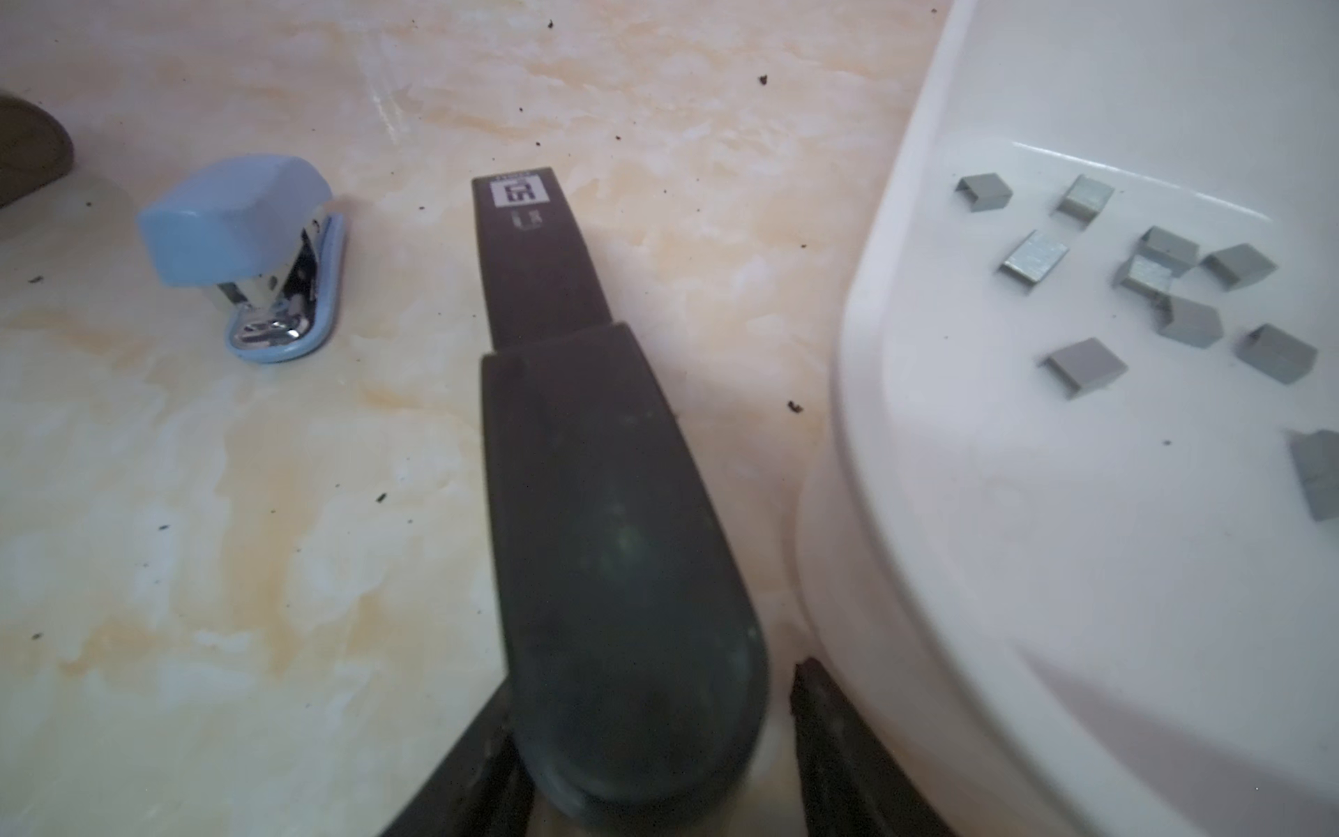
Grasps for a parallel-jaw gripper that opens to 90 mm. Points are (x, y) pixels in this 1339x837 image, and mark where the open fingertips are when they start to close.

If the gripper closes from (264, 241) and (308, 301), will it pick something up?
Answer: No

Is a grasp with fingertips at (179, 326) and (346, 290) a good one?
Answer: Yes

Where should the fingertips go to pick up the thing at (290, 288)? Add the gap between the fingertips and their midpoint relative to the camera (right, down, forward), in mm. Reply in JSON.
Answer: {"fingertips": [[157, 311], [363, 299]], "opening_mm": 57, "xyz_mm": [-117, -31, 136]}

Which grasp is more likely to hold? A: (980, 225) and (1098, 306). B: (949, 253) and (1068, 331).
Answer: A

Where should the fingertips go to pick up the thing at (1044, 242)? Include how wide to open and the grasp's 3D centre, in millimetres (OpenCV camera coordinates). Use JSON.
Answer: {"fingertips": [[987, 236], [1084, 292]], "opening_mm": 35, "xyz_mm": [129, -51, 164]}

